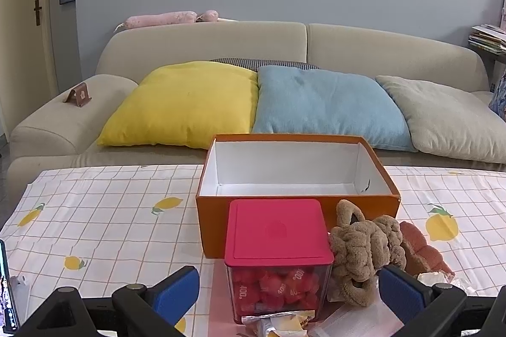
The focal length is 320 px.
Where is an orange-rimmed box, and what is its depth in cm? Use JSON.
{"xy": [326, 168], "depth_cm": 64.7}
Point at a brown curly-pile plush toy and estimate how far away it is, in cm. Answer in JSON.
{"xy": [363, 245], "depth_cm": 34.1}
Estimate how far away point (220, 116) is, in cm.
74.0
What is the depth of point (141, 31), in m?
1.23
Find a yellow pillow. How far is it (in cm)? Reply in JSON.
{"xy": [189, 103], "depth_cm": 75.8}
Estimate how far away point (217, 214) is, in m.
0.43
